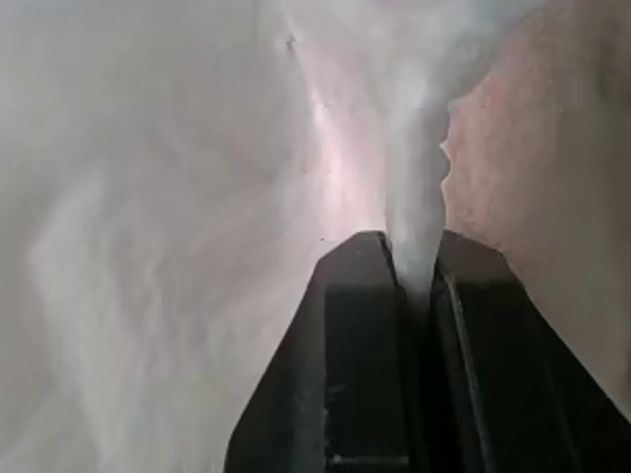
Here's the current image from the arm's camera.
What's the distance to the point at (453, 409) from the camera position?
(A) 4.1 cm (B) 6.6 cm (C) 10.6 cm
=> (B)
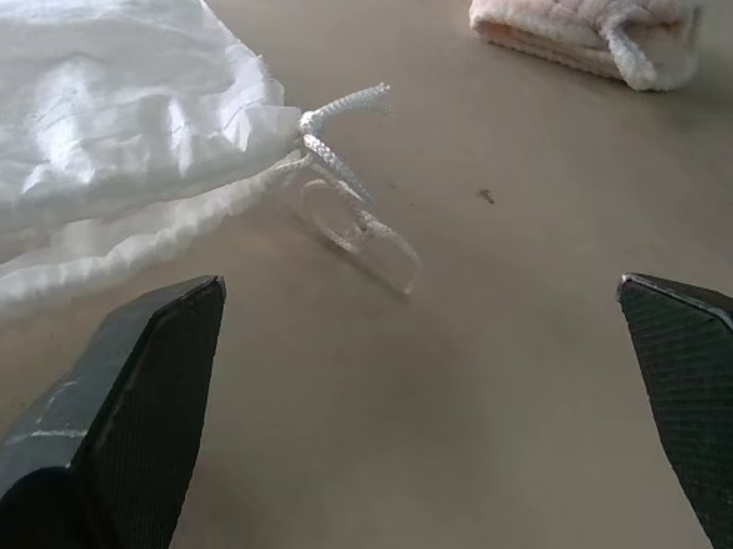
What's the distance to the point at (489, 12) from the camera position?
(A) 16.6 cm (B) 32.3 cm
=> (B)
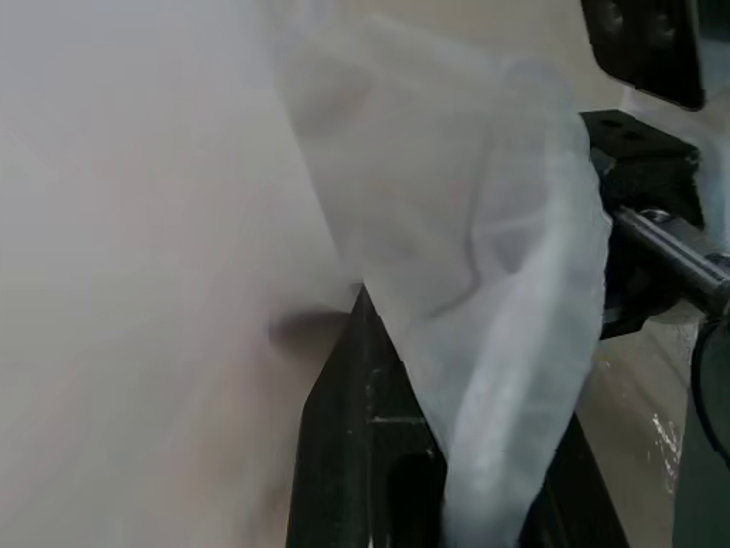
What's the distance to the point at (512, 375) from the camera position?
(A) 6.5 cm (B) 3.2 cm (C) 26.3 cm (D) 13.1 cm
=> (A)
